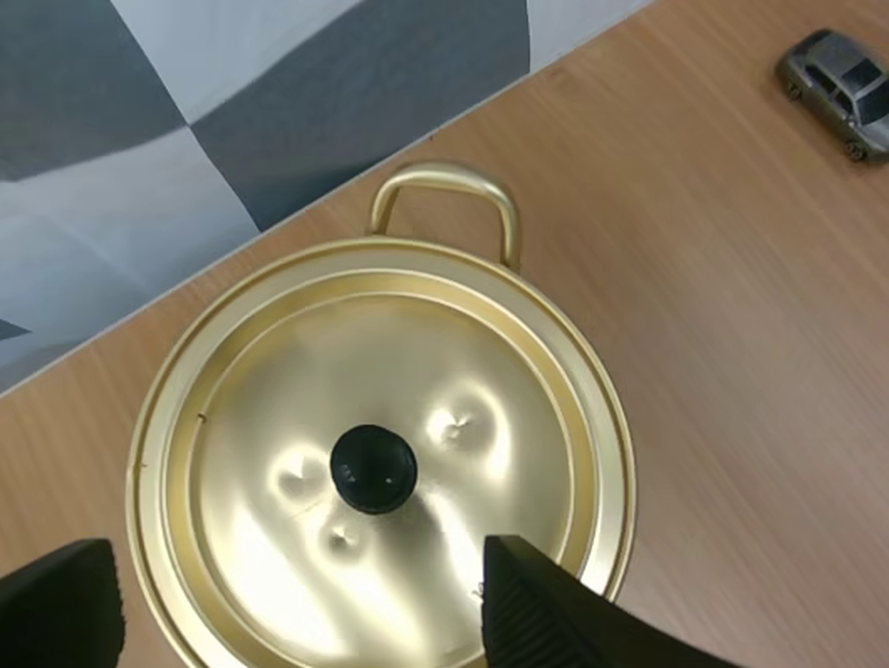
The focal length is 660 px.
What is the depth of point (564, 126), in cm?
31.3
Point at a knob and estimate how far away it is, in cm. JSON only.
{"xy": [371, 470], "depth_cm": 19.3}
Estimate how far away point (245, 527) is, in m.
0.23
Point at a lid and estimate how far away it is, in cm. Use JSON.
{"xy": [311, 551], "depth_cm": 22.0}
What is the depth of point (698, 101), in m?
0.31
